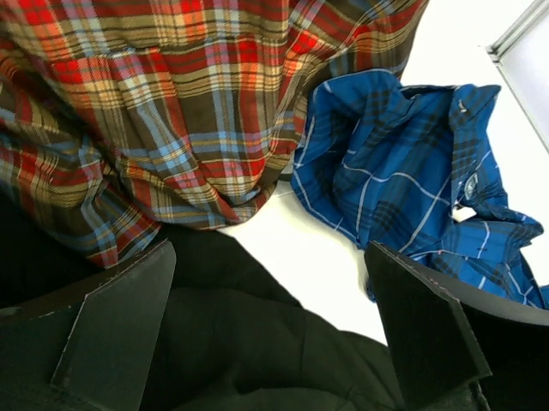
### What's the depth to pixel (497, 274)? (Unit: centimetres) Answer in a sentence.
I'd say 43.6 centimeters.

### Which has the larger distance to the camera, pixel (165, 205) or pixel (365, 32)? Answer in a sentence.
Pixel (165, 205) is more distant.

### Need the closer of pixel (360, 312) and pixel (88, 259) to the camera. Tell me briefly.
Should be pixel (88, 259).

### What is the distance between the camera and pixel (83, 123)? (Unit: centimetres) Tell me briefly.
Estimated at 36.0 centimeters.

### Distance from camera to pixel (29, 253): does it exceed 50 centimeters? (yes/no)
no

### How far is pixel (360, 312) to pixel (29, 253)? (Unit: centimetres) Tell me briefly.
Approximately 42.4 centimeters.

